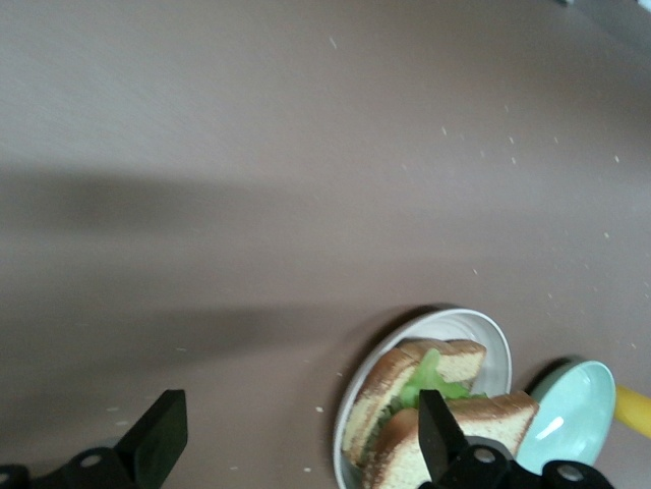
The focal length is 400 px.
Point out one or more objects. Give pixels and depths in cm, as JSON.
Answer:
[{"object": "sandwich", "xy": [476, 410], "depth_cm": 29.0}]

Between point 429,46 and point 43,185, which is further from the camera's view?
point 429,46

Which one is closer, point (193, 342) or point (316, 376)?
point (193, 342)

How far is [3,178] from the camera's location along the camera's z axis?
191 mm

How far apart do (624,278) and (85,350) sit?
61.0 cm

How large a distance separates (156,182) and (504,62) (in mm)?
298

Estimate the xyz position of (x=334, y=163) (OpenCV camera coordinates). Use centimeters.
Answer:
(0.4, -6.0, 27.8)

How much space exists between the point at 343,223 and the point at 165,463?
19.6cm

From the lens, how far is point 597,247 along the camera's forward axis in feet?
1.543

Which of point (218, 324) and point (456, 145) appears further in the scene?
point (456, 145)

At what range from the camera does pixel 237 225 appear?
254 mm

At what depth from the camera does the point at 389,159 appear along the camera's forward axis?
0.982 feet

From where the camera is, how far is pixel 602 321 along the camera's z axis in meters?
0.517

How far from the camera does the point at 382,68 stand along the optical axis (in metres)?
0.280

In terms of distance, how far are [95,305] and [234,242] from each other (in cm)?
8.7

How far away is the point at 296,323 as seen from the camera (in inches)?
11.44

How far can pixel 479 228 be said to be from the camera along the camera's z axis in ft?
1.193

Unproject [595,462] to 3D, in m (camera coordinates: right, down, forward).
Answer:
(0.409, 0.327, 0.600)
